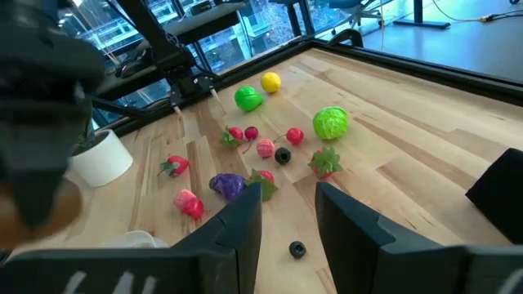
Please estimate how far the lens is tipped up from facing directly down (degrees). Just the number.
58

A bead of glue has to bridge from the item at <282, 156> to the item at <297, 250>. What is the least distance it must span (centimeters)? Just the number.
13

